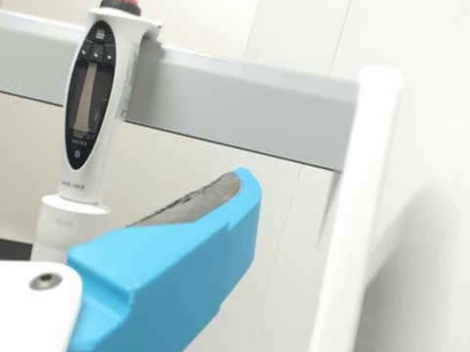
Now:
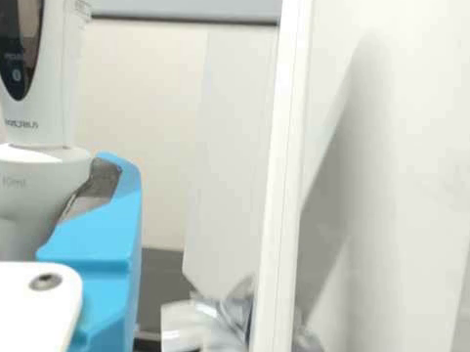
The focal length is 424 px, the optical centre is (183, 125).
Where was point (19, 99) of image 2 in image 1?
moved
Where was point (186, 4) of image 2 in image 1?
[230, 128]
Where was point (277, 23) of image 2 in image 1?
[335, 171]
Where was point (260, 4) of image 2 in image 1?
[318, 145]
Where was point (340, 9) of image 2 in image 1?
[402, 137]
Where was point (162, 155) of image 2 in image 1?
[163, 175]
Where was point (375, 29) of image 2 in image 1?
[444, 182]
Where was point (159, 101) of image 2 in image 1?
hidden
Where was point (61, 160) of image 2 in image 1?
moved
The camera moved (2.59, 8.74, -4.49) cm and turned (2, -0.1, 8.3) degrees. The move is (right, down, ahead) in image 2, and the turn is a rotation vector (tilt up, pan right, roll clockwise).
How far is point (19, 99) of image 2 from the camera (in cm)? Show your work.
In image 1: it moved, so can't triangulate
Estimated depth ~ 10.5 cm
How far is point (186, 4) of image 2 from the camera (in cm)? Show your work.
In image 1: (230, 128)
Lens distortion: small
With the camera's turn undone = (230, 128) rotated by (-2, 0.1, -8.3) degrees = (232, 136)
Disparity in y = 136 - 4 = 132 px
Pixels from centre = 136 - 125 = 11 px
Depth = (focal length * move down - pixels from centre * move ahead) / disparity = (424 * 8.74 - 11 * (-4.49)) / 132 = (3705.76 - (-49.39)) / 132 = 3755.15 / 132 = 28.4 cm
